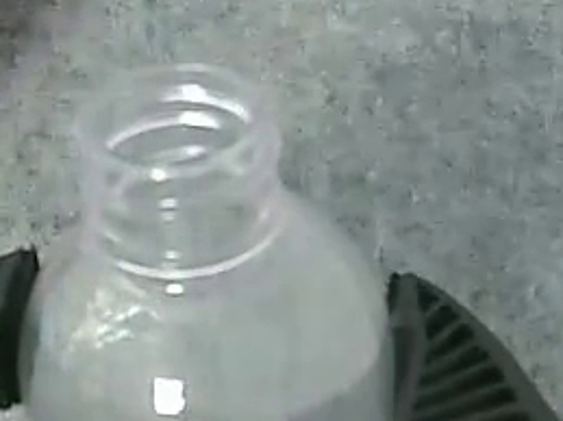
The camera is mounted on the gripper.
> For this image, determine the depth of the spot at pixel column 124, row 31. (in cm) Roughly is fine. Just the number.
29
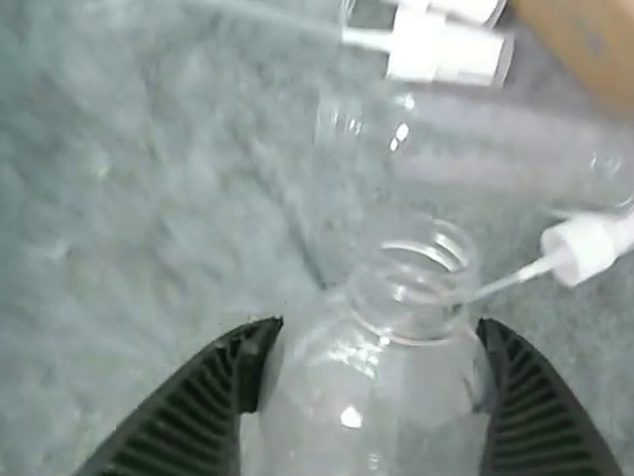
> For this image, determine the depth of the spot at pixel column 133, row 110. (in cm) Roughly is fine. Just the number.
22
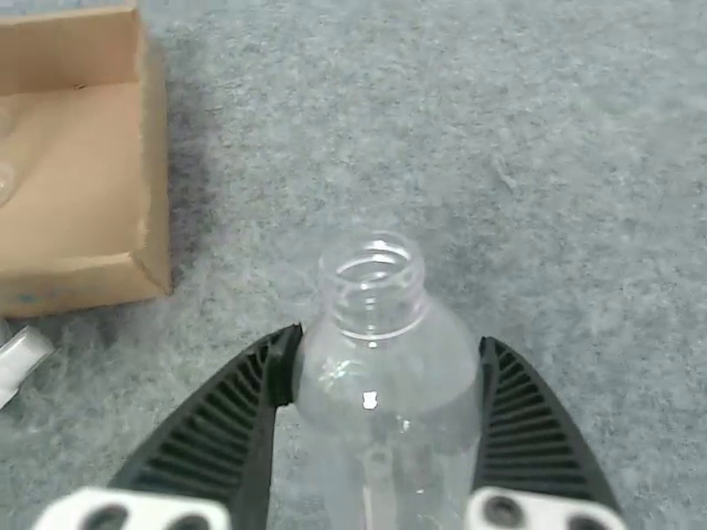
> For this image, determine the depth of the bare bottle at column 369, row 320. (in cm) Roughly is fine. Just the number.
11
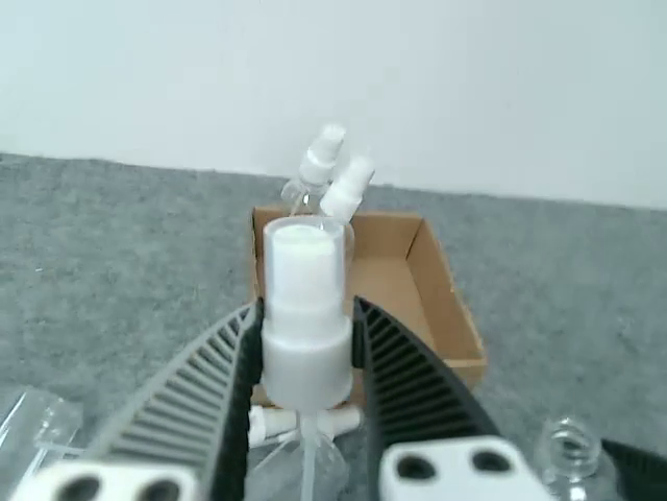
> For this image, determine the depth of the cardboard box at column 450, row 305. (in cm) Roughly is fine. Just the number.
38
